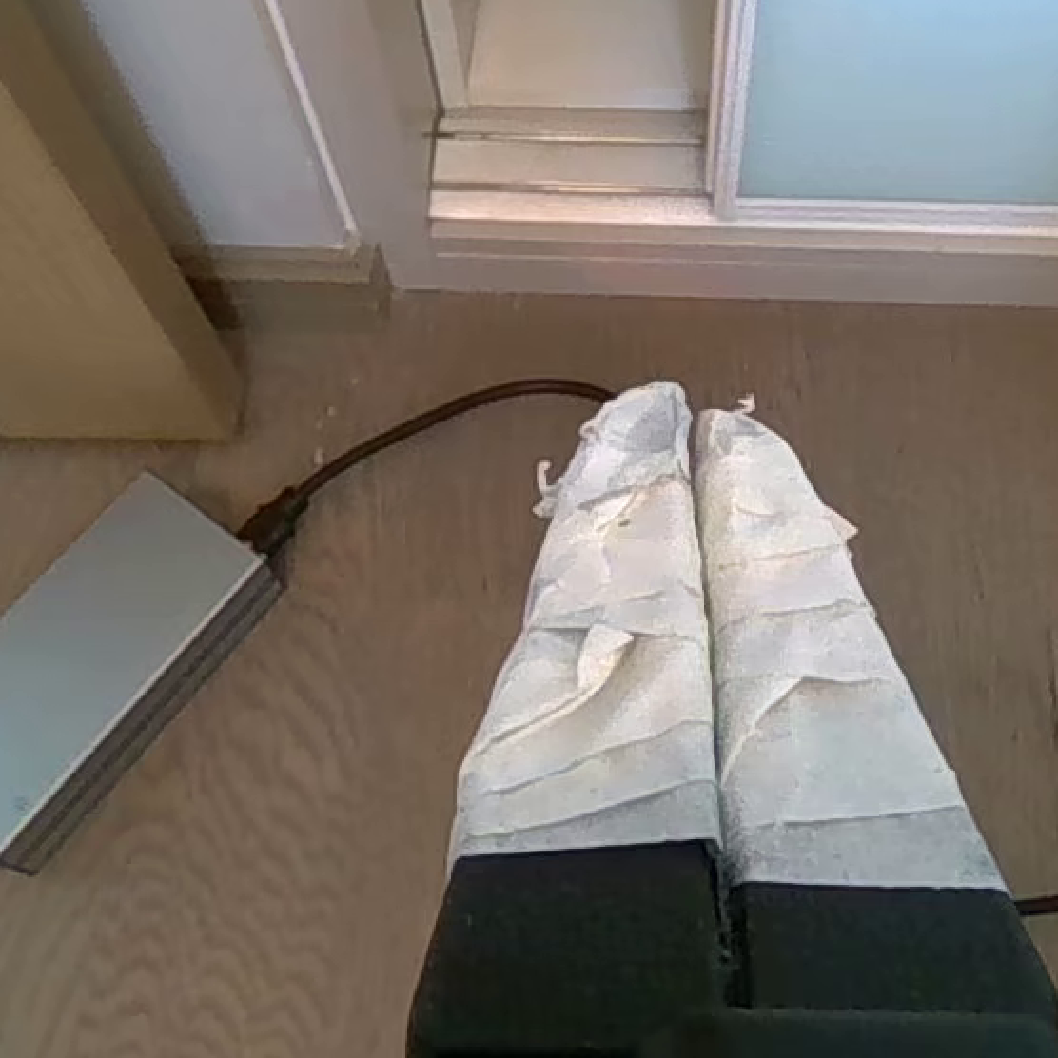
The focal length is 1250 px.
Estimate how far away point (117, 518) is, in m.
0.72
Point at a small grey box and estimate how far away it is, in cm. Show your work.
Location: (65, 689)
Edge pixels: (15, 602), (153, 736)
Size in the image = √((153 − 15)² + (736 − 602)²) = 192 px
Physical size ≈ 10.9 cm
Distance = focal length × physical size ÷ size in the image = 1250 × 10.9 ÷ 192 = 71.0 cm
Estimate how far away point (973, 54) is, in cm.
65.4
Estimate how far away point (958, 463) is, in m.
0.78
